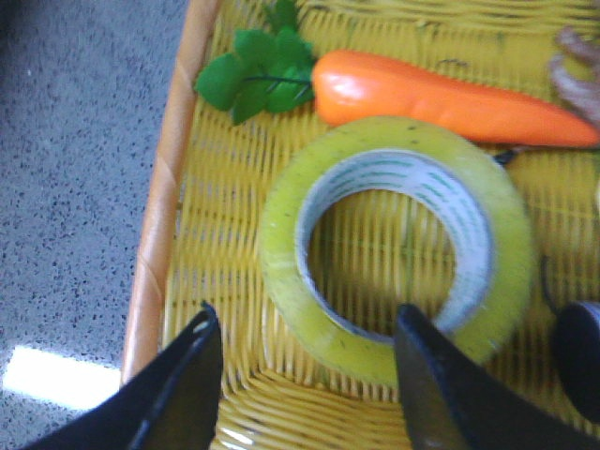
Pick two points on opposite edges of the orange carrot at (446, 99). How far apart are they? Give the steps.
Physical size: about 13.1 cm
Opposite edges: (312, 84), (574, 114)
Apparent size = sqrt((574 - 312)^2 + (114 - 84)^2) = 264 px
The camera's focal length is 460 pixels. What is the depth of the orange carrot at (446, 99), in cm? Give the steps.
Distance = focal length * physical size / apparent size = 460 * 13.1 / 264 = 22.8 cm
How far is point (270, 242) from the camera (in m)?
0.194
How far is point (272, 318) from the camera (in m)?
0.233
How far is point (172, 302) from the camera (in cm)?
19.2
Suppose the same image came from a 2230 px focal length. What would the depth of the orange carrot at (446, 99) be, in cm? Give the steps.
Distance = focal length * physical size / apparent size = 2230 * 13.1 / 264 = 110.7 cm
